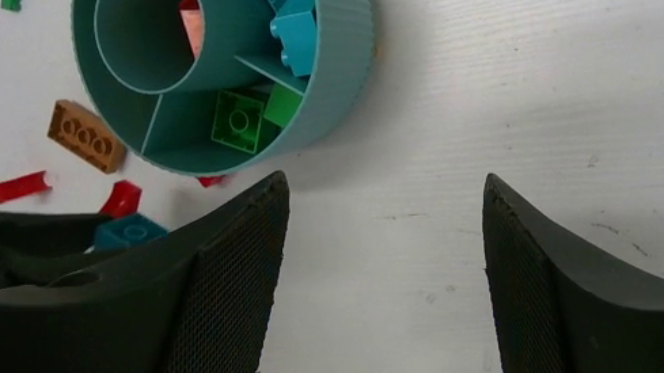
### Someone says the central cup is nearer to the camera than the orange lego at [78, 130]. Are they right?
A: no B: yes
B

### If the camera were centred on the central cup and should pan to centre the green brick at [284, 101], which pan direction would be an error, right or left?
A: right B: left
B

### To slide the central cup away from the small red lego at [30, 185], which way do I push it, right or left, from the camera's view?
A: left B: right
B

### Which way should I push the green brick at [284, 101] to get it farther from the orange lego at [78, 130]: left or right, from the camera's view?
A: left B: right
B

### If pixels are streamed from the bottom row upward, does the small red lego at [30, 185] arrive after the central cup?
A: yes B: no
B

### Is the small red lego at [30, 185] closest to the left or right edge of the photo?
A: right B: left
B

